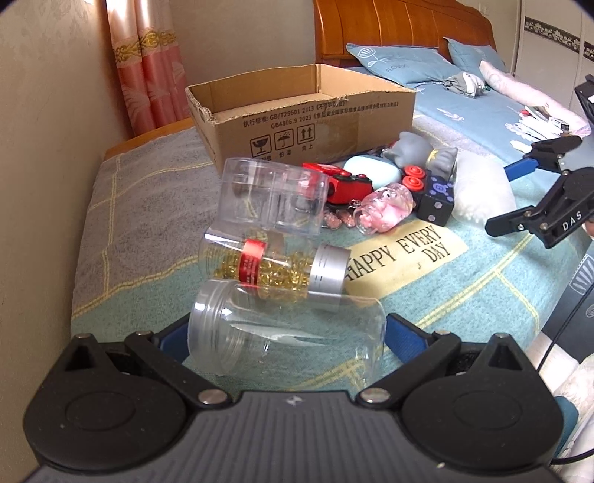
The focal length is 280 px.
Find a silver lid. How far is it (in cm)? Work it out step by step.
Pixel: (330, 260)
Endpoints: (312, 266), (344, 274)
Apparent size = sqrt((344 - 312)^2 + (274 - 266)^2) = 33 px
Real size: about 1.8 cm
Distance = focal length * real size / apparent size = 280 * 1.8 / 33 = 15.3 cm
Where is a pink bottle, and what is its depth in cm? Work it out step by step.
Pixel: (388, 205)
Endpoints: (374, 191), (392, 227)
Apparent size = sqrt((392 - 374)^2 + (227 - 191)^2) = 40 px
Real size: about 3.3 cm
Distance = focal length * real size / apparent size = 280 * 3.3 / 40 = 23.1 cm
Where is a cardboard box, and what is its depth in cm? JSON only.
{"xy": [316, 113], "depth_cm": 24.3}
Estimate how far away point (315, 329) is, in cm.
11.7
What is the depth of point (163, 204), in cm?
25.7
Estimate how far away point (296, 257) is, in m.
0.156
